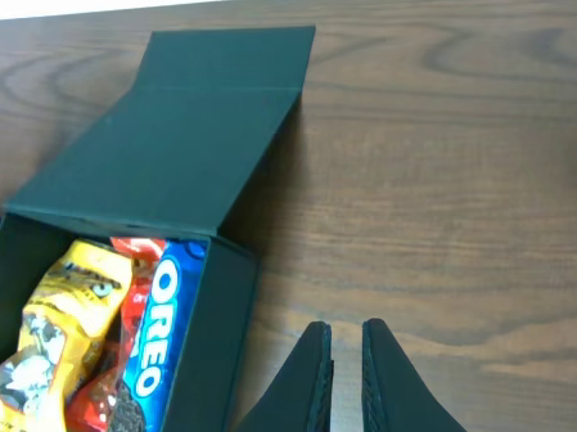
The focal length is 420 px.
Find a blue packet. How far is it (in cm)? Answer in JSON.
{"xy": [143, 394], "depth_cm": 25.9}
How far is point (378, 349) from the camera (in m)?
0.078
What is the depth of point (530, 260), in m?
0.304
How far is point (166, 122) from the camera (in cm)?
38.6
